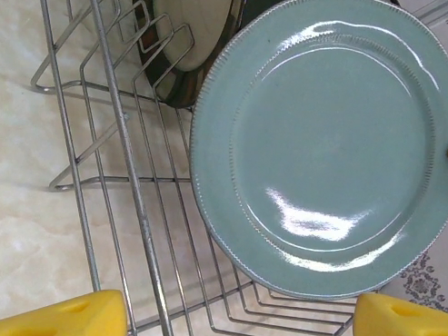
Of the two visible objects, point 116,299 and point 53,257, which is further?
point 53,257

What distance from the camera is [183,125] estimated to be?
410 millimetres

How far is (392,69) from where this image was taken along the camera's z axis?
0.259m

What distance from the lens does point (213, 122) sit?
0.234 metres

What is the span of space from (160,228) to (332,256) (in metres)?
0.153

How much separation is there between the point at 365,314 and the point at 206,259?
11.23 inches

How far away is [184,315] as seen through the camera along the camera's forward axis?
310 millimetres

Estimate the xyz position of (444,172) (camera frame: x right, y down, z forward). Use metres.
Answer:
(0.176, 0.003, 0.277)

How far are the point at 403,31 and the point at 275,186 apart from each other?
0.141 metres

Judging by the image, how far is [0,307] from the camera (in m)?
0.209

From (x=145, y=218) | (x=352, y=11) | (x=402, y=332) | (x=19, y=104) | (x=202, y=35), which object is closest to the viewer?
(x=402, y=332)

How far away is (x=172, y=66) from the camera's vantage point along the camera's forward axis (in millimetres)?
343

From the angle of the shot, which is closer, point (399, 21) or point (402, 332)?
point (402, 332)

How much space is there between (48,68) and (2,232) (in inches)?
5.61

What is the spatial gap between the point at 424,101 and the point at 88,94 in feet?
0.914

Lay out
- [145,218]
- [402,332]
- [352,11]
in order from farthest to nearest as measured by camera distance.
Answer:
[352,11] → [145,218] → [402,332]

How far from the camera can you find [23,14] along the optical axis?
29.8 cm

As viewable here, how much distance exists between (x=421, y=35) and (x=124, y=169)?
0.257 metres

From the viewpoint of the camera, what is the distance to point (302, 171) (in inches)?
10.15

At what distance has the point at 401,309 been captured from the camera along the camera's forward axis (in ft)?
0.257

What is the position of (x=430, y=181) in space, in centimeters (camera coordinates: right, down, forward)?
(16.5, 1.1, 27.8)

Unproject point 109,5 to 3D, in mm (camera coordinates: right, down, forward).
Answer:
(-122, -173, 389)

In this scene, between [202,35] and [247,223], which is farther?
[202,35]
